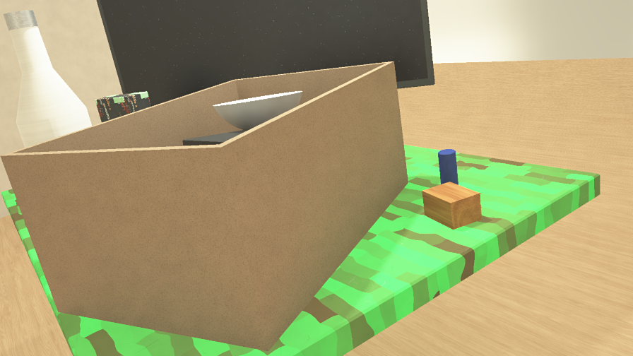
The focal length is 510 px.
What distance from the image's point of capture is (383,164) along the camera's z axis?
0.636 m

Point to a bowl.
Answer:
[257, 109]

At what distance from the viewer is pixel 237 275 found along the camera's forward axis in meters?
0.394

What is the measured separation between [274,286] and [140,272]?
0.123 metres

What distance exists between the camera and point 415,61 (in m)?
0.809

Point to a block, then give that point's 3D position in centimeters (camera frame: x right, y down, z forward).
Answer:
(452, 205), at (14.6, 2.9, 55.1)

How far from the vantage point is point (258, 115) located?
23.96 inches

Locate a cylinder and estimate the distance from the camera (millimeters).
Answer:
(448, 166), 639 millimeters

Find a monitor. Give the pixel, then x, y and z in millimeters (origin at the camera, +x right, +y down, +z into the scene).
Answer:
[260, 40], at (-97, -238, 887)

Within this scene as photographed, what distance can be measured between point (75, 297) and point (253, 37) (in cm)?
54.2

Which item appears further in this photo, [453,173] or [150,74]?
[150,74]

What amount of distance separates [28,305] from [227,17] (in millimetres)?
1563

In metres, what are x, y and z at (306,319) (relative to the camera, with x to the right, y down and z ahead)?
(-0.009, 0.122, 0.442)

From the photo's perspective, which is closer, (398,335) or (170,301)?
(170,301)

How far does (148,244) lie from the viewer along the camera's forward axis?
428mm

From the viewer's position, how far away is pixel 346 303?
0.456 m

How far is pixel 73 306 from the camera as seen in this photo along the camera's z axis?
0.514 meters

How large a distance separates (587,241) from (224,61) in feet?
4.447

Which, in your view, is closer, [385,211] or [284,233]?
[284,233]

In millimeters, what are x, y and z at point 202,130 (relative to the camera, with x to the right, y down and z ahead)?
(-160, -67, 719)

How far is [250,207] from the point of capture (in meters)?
0.388
